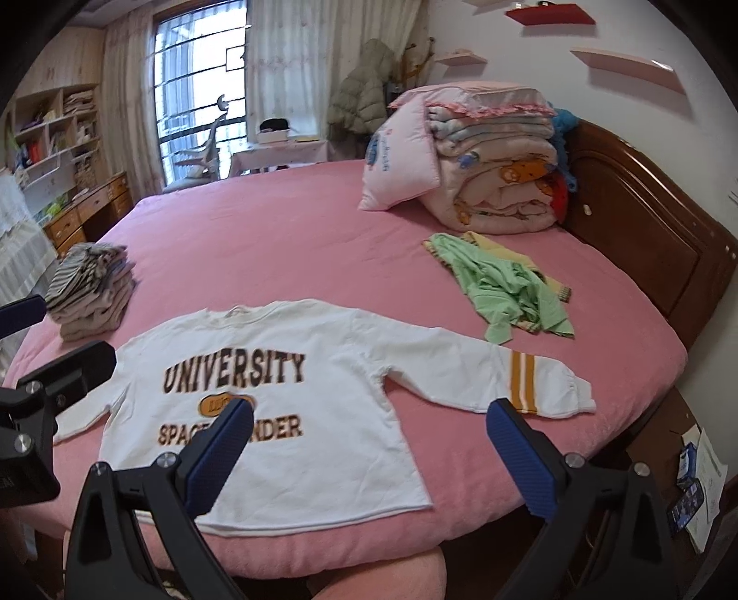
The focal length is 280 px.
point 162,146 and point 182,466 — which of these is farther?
point 162,146

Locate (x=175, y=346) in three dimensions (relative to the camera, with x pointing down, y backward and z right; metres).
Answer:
(0.055, -0.444, -0.373)

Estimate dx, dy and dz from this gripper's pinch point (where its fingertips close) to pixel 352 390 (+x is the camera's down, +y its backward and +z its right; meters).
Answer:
(0.070, -0.278, -0.028)

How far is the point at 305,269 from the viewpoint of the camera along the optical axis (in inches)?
26.00

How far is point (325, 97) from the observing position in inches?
69.50

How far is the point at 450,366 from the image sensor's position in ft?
1.460

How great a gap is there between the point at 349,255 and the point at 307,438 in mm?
498

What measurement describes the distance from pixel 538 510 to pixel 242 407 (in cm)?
11.8

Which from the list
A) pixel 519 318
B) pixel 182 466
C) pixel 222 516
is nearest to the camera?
pixel 182 466

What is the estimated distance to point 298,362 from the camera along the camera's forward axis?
447mm

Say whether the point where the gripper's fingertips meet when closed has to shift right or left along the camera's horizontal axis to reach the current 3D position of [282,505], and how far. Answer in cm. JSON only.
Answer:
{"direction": "left", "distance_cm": 10.5}

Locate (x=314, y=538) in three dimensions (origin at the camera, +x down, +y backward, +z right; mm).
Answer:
(251, -245, -64)

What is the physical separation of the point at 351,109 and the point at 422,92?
4.135ft

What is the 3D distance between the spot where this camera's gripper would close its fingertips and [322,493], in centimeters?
23.9

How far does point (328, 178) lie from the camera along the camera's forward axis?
1.230m

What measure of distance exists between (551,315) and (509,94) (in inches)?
27.83

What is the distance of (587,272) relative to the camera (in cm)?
69.7

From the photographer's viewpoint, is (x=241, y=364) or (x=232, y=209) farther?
(x=232, y=209)

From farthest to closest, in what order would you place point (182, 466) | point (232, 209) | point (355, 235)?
point (232, 209) > point (355, 235) > point (182, 466)

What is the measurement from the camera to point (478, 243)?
76.2cm

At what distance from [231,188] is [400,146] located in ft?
2.980

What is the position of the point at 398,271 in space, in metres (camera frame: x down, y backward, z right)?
(-0.113, -0.675, 0.067)

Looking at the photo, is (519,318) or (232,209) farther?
(232,209)

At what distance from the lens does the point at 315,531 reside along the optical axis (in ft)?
0.821

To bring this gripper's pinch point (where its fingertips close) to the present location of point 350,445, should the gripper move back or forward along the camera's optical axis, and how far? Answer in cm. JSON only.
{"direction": "forward", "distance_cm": 21.0}

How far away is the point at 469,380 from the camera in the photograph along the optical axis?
1.395 ft

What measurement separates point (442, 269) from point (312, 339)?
0.386 m
